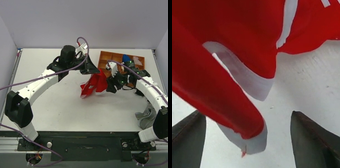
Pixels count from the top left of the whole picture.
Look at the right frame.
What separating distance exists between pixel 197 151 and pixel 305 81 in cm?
18.1

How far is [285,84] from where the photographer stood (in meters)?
0.283

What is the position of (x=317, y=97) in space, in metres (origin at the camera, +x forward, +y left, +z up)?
(0.280, -0.071, -0.016)

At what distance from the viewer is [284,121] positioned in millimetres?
287

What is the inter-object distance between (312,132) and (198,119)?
0.060 meters

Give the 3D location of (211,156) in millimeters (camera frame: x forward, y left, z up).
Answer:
(303, 57, -92)

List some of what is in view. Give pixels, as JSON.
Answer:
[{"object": "underwear", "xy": [185, 9]}]

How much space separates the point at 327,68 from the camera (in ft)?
0.905

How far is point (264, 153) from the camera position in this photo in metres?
0.293

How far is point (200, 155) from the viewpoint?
0.132m

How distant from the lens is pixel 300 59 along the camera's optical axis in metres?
0.279

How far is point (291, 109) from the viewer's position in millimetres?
285

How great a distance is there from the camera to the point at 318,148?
3.50 inches

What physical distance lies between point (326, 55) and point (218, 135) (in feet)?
0.524

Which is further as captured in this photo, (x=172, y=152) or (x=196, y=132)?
(x=196, y=132)

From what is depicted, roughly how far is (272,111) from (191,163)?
0.596ft
